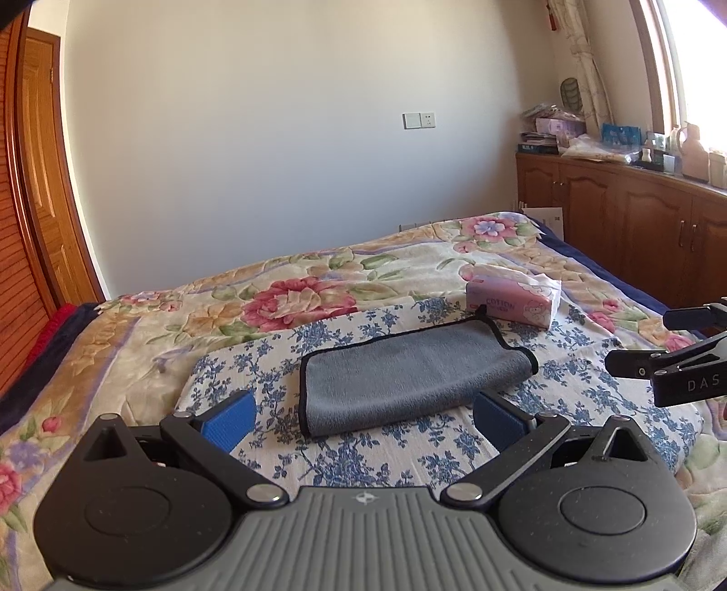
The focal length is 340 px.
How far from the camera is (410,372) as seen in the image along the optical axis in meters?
0.424

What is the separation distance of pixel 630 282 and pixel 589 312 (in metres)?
0.860

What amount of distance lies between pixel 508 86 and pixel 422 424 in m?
1.892

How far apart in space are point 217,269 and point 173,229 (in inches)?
12.73

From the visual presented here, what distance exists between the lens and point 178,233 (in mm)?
1481

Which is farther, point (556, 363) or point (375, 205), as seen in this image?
point (375, 205)

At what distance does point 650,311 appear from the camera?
0.499 metres

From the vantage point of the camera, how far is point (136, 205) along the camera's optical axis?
136.1 cm

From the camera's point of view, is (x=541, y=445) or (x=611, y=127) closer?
(x=541, y=445)

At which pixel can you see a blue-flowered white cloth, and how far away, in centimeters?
(255, 368), 49.3 centimeters

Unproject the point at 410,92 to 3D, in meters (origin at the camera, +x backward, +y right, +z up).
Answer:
(-1.394, 0.211, 1.094)

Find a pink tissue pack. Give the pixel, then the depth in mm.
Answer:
[514,296], 487 mm

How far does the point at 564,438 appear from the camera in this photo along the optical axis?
8.0cm

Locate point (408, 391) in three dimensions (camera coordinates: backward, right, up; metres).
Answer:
(-0.387, 0.048, -0.089)

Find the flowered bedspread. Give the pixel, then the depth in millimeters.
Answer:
(296, 300), 743 millimeters

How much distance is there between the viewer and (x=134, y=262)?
1.484 m

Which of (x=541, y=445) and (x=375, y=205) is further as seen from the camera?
(x=375, y=205)

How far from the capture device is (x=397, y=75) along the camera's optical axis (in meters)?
1.345

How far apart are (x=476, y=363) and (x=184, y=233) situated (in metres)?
1.578

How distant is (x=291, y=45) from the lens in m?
1.184
